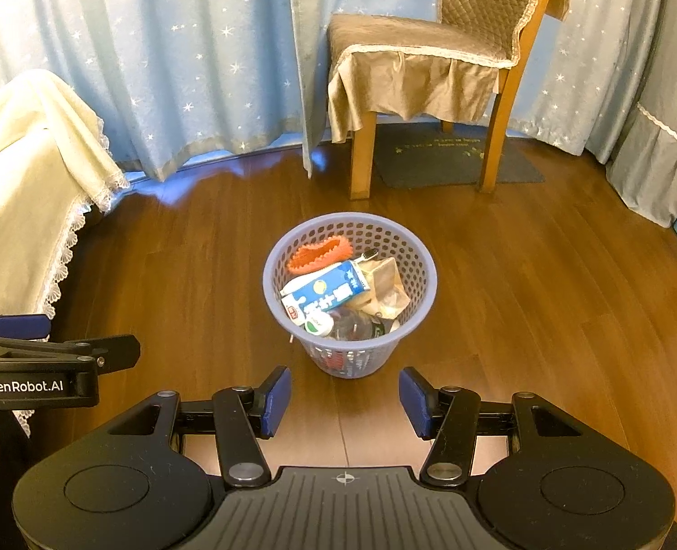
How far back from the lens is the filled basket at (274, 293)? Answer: About 46 cm from the camera.
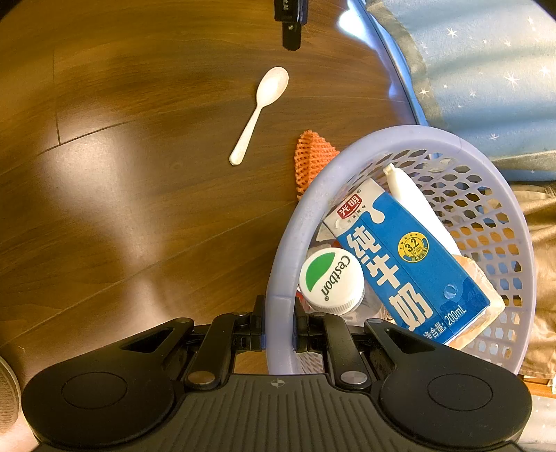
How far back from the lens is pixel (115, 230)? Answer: About 20 cm from the camera.
